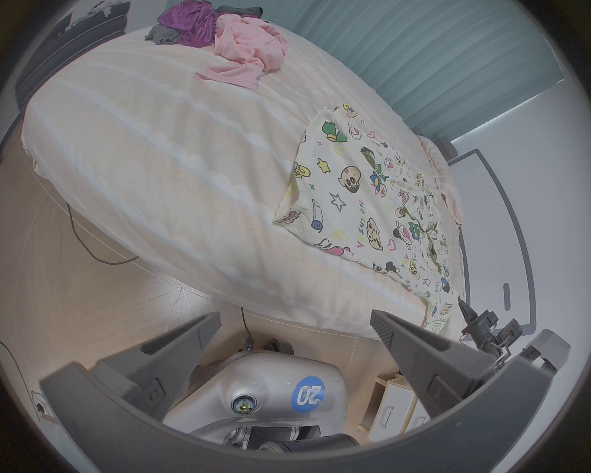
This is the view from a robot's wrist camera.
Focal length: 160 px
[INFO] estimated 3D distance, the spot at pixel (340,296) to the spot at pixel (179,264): 0.205m
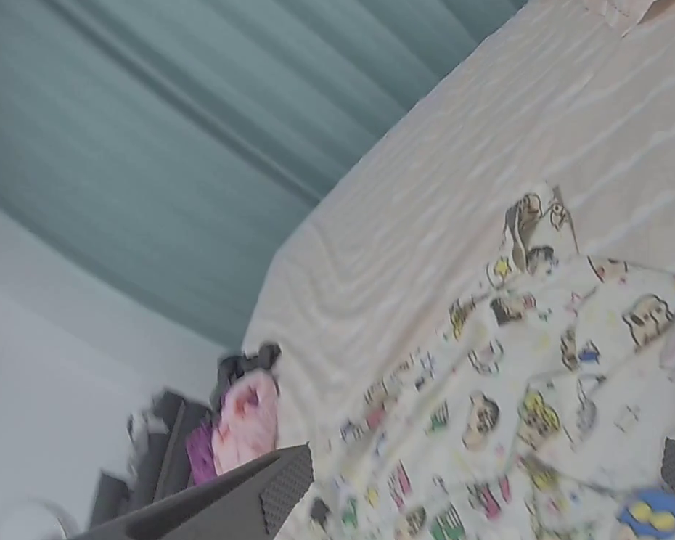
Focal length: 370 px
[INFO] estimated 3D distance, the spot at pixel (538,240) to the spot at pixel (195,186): 1.937m
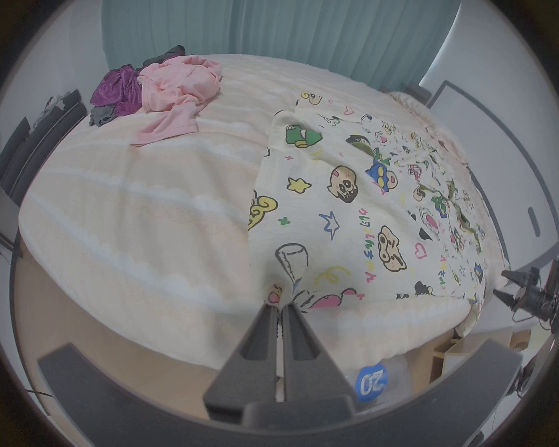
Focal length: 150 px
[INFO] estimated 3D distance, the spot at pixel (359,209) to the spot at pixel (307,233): 0.068m
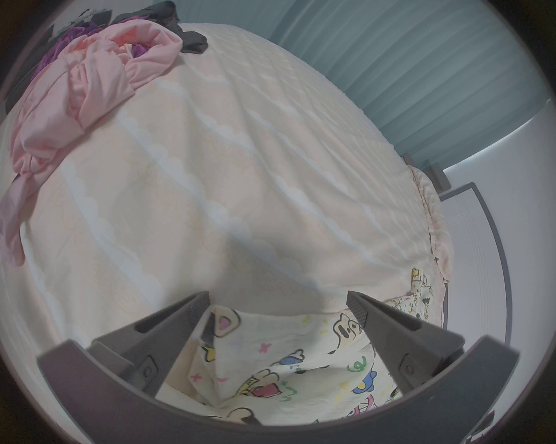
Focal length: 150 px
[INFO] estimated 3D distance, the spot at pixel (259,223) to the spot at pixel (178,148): 0.103m
